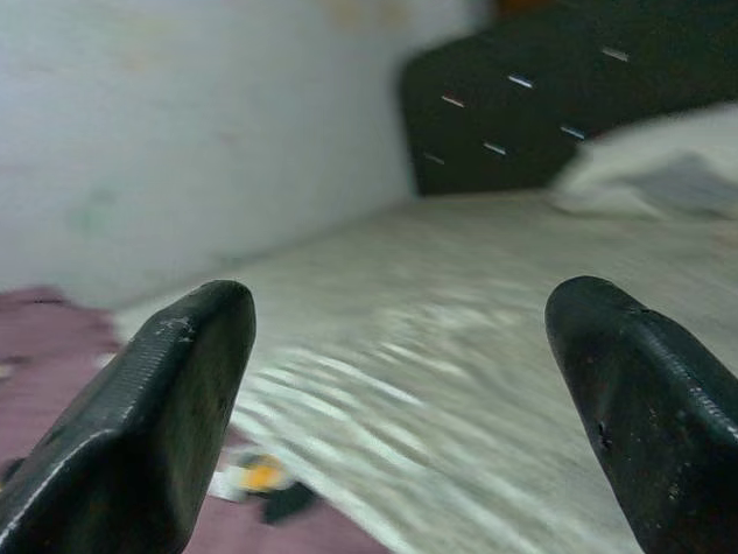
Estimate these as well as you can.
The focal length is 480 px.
Measure how much further back the mattress located at (463,383) is relative to pixel (225,381). Report lengths in millimetres. Roughly is fine. 464 millimetres
Which one is more distant from the lens: pixel (491,504) or pixel (434,286)? Pixel (434,286)
From this vantage point, how far off is pixel (352,408) (millimetres)? Roughly is fine. 557 millimetres
Between pixel (225,381) and the mattress located at (463,383), how far is it (millimetres)? Roughly is fine. 495 millimetres
From the camera, how far is pixel (679,465) (millimetres)? Roughly is fine. 62 millimetres
How much is the distance from pixel (434,286) to pixel (491,504) (millimetres)? Roughly is fine. 528 millimetres
